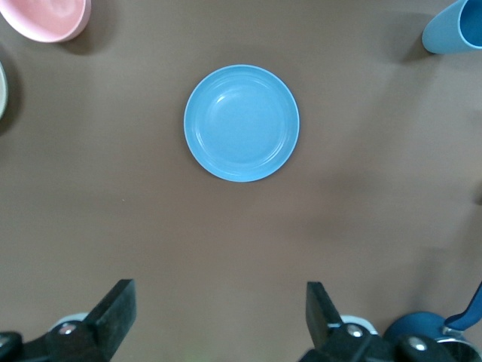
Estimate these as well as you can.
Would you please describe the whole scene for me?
Several pieces of tableware are spread out on a plain, greyish-brown surface, with a round plate lying in the open and other items cut off by the edges. Two dark gripper fingers reach in from the bottom of the view.
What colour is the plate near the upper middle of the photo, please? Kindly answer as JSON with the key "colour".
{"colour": "blue"}
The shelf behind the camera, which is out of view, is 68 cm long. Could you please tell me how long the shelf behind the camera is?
The shelf behind the camera is 68 cm long.
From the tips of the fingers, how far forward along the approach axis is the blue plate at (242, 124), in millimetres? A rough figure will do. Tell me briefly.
372 mm along the approach axis.
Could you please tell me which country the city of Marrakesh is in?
Marrakesh is in Morocco.
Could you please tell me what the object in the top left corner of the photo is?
It looks like a pink bowl, partly cut off by the edge of the photo.
